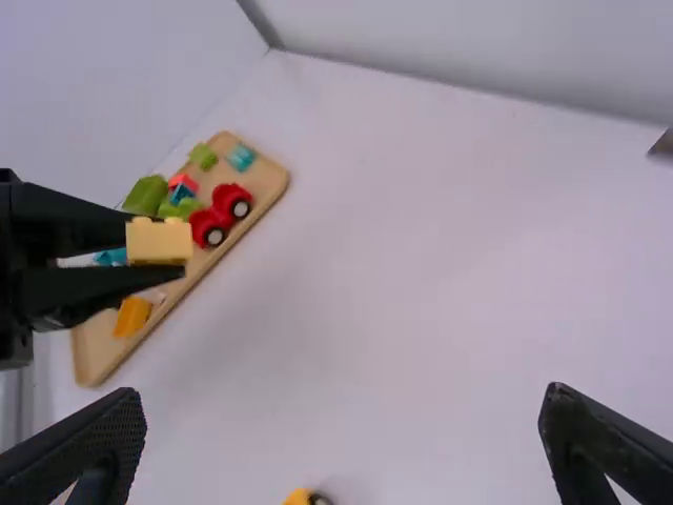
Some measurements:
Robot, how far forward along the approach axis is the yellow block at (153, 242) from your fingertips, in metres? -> Around 0.124 m
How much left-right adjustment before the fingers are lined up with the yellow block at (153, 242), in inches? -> Left by 3.8 in
